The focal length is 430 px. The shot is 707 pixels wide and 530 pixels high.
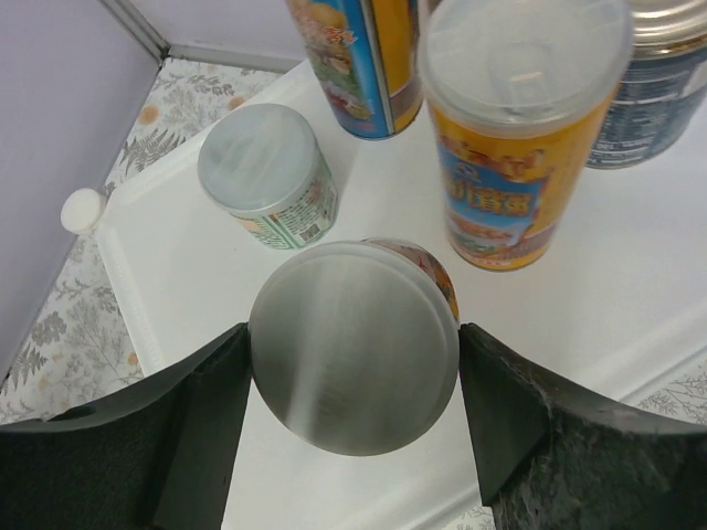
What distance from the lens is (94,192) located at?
1.067ft

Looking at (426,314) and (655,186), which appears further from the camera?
(655,186)

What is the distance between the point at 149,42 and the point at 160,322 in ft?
2.413

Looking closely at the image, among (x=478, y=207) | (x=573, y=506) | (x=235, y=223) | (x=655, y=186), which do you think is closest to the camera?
(x=573, y=506)

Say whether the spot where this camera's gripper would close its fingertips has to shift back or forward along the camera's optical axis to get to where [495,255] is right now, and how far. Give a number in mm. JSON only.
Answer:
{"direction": "forward", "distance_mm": 82}

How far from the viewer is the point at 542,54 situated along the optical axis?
13.0 cm

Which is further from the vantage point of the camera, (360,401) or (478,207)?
(478,207)

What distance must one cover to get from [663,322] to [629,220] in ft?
0.196

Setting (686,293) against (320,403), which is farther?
(686,293)

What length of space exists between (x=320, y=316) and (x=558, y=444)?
2.85 inches

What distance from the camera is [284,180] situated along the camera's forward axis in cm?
22.4

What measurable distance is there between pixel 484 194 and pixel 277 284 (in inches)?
3.78

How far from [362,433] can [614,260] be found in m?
0.187

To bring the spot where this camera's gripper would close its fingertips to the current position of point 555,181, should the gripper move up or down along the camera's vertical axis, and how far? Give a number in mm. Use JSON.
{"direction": "up", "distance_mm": 52}

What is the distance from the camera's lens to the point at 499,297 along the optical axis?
24.8 centimetres

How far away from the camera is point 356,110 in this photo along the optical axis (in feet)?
0.871

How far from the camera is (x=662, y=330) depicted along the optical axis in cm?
21.8

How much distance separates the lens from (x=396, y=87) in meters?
0.245

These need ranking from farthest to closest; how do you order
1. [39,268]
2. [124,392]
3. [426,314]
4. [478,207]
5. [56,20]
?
[39,268]
[56,20]
[478,207]
[426,314]
[124,392]

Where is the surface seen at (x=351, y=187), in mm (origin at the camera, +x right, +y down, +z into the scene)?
(-4, -56, 294)

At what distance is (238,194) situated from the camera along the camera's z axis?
0.228 meters

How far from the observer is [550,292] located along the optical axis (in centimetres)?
24.1

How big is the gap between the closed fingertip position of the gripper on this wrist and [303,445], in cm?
13.0

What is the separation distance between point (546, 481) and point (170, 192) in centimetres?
31.6

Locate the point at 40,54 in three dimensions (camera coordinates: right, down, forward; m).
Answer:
(-0.485, -0.330, 0.654)

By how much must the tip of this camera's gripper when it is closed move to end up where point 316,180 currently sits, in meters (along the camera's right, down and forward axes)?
(-0.022, -0.068, 0.091)

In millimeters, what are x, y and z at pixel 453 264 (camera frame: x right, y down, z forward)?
(58, -3, 263)
